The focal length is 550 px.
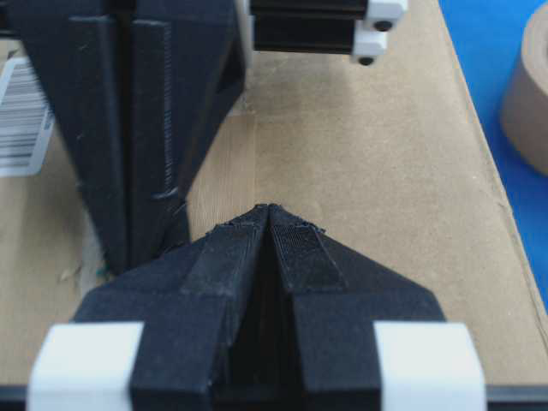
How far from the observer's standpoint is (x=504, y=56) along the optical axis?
0.300 meters
